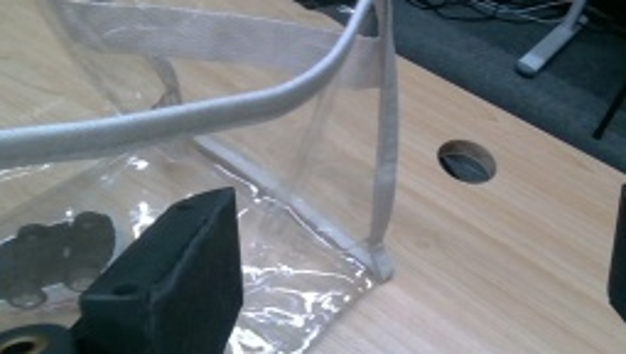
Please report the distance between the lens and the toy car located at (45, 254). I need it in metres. Somewhere near 0.290 m.
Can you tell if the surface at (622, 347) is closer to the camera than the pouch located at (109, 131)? no
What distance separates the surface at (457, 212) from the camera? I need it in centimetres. Somewhere near 38.2 cm.
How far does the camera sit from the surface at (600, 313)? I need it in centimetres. The depth is 33.2 cm.
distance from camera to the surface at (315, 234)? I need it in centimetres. 35.8 cm from the camera.
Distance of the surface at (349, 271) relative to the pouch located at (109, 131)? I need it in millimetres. They're about 233 mm apart.
